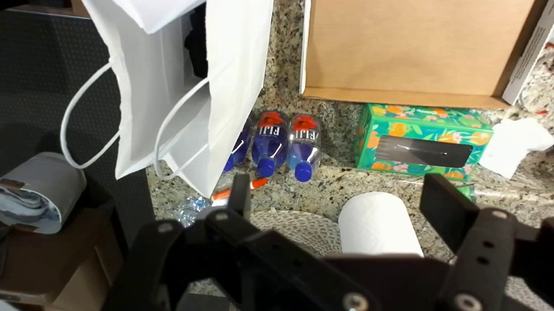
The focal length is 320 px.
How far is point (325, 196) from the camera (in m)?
0.67
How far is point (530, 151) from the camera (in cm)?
69.7
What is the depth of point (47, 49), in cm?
155.5
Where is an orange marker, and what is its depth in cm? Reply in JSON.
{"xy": [256, 184], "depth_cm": 64.8}
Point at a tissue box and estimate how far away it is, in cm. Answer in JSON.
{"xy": [416, 141], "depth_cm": 59.9}
